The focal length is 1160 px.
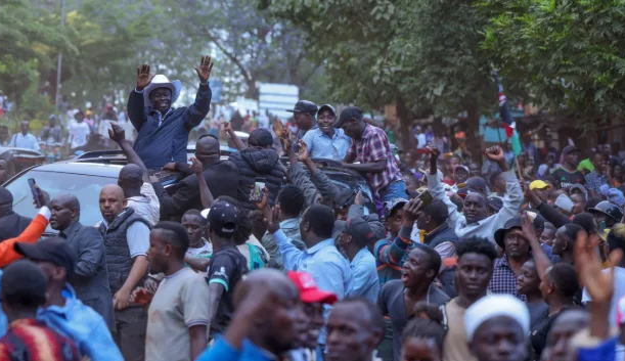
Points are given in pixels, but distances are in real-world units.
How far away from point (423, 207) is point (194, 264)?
1.72 m

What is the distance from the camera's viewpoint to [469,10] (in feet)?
74.6

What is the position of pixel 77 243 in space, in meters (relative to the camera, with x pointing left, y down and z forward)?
(1.54, 0.42, 7.57)

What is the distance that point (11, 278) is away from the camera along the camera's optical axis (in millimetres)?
4765

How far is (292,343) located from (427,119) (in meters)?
32.9

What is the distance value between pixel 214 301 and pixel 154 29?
156 ft

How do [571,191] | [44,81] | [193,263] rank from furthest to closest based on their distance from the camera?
[44,81], [571,191], [193,263]

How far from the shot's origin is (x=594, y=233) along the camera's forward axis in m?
7.94

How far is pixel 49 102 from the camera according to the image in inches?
1699

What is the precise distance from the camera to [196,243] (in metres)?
7.72

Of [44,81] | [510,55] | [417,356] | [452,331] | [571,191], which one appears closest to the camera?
[417,356]

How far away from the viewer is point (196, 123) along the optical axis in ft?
33.8

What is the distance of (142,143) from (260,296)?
258 inches

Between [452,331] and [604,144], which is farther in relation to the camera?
[604,144]

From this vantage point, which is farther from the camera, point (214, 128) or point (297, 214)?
point (214, 128)

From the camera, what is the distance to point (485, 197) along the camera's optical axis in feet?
31.7

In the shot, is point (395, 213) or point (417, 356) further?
point (395, 213)

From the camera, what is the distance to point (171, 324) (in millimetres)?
6442

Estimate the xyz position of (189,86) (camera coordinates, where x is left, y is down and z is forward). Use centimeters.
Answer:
(686, -526, 6483)

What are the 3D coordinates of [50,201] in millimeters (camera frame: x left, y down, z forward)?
(1806, 148, 7969)

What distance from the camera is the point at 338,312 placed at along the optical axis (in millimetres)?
4524

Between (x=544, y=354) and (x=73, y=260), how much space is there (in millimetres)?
2193

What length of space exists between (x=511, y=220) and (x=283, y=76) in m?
45.0
